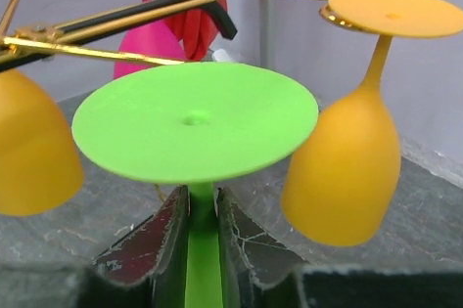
The distance from the gripper fingertips to the green stem at (206, 241) is what? I need it in meters. around 0.025 m
